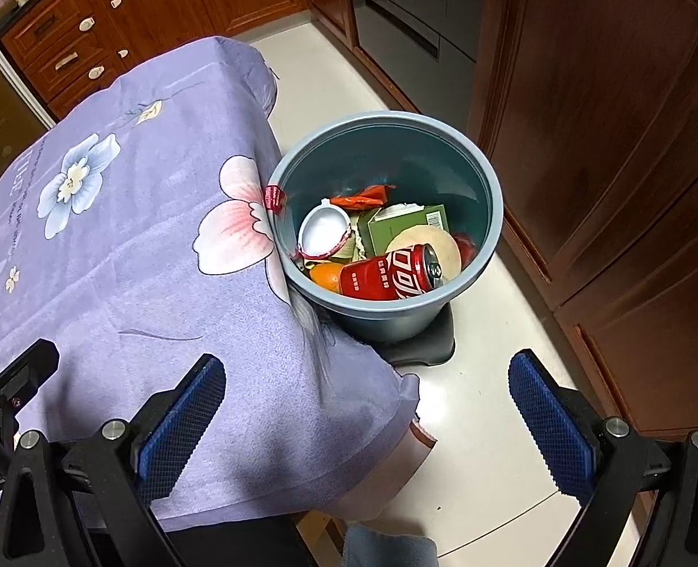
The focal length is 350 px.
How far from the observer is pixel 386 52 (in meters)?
0.766

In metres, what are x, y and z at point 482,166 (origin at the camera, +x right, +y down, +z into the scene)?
(0.133, -0.116, 0.316)

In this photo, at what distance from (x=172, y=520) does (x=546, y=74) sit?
59.5 centimetres

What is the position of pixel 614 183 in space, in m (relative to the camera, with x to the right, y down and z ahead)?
(0.318, -0.115, 0.316)

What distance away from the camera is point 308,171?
1.258ft

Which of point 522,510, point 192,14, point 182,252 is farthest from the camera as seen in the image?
point 192,14

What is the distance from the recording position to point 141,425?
0.071m

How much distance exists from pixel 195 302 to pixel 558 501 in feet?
2.468

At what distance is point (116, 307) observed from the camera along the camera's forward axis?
25.1cm

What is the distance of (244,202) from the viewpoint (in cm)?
27.1

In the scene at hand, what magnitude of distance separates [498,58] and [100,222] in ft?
1.836

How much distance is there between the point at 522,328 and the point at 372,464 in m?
0.564

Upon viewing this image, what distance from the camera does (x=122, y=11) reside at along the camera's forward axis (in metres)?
0.795

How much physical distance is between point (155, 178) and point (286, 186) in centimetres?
14.1

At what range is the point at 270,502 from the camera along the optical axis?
7.36 inches

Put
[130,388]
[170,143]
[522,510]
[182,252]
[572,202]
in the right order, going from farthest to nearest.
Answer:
[522,510] → [572,202] → [170,143] → [182,252] → [130,388]

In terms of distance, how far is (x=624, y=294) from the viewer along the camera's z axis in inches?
14.70

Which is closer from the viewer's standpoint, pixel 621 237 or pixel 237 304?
pixel 237 304

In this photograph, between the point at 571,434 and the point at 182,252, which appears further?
the point at 182,252

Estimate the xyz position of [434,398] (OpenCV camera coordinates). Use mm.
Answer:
(166, 230, 651)

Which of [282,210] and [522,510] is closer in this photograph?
[282,210]

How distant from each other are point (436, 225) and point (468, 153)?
9.7 centimetres

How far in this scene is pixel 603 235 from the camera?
376mm
